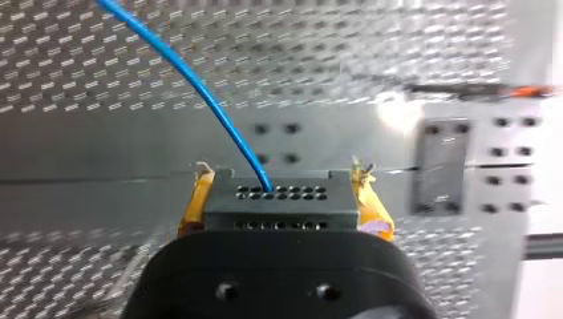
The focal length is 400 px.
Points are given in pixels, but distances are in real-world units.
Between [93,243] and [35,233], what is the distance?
6.0 centimetres

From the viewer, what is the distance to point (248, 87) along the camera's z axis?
404 mm

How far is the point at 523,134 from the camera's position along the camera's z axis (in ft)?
1.402

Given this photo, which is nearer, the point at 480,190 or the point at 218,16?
the point at 218,16

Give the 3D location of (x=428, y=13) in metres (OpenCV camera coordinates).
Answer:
(0.144, -0.155, 0.399)

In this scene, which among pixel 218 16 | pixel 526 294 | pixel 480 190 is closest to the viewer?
pixel 218 16

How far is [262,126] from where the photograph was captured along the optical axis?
413 millimetres

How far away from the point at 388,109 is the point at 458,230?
0.158 meters

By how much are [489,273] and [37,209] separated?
49.8cm

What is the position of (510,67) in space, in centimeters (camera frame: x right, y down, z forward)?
(23.4, -10.6, 41.3)

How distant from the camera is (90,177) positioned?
415mm

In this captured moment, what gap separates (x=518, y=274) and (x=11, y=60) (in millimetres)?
584

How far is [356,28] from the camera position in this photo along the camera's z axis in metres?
0.398

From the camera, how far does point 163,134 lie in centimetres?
41.0

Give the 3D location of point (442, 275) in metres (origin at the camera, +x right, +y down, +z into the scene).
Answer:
(0.181, 0.119, 0.456)

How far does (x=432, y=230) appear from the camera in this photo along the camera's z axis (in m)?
0.444

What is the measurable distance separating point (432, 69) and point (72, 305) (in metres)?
0.457

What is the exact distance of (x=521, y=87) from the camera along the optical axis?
418 mm

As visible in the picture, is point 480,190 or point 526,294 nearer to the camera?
point 480,190

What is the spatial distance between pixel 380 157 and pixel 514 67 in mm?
164

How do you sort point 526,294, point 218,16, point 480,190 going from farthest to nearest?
point 526,294 > point 480,190 > point 218,16

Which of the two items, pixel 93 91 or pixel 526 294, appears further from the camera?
pixel 526 294

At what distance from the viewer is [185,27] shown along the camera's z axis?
390mm
